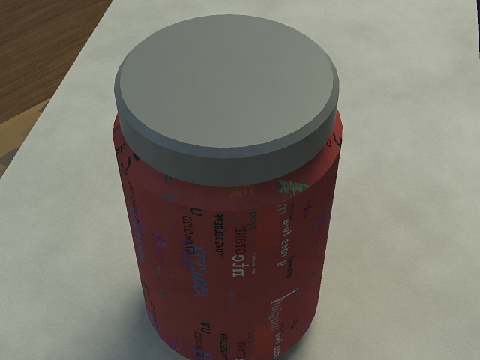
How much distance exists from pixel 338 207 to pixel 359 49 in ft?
0.42

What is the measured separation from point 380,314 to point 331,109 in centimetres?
12.1

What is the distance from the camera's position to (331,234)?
305mm

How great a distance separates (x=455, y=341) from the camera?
26.7 centimetres

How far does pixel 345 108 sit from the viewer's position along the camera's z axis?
0.36 m

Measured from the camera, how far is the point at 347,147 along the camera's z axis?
34.4 centimetres

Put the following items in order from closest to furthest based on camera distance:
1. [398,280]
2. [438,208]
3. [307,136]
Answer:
[307,136], [398,280], [438,208]

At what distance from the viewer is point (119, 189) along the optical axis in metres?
0.33

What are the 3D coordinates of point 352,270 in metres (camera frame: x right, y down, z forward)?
(0.049, 0.040, 0.291)

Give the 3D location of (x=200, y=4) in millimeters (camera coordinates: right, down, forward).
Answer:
(-26, -116, 437)

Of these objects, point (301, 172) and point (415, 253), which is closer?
point (301, 172)

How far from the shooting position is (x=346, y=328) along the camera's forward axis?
0.27 m

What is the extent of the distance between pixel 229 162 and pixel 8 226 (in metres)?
0.17

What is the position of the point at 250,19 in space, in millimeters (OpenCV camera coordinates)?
(3, -52, 215)

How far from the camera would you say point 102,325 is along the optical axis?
0.896ft

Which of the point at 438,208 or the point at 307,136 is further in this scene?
the point at 438,208

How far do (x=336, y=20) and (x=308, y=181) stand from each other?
0.842 ft

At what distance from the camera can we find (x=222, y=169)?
0.18 meters

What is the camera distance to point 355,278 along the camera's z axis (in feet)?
0.95

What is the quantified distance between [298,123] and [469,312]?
5.64 inches

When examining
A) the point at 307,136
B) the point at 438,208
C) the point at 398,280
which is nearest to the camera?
the point at 307,136

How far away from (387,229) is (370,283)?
3.2 cm
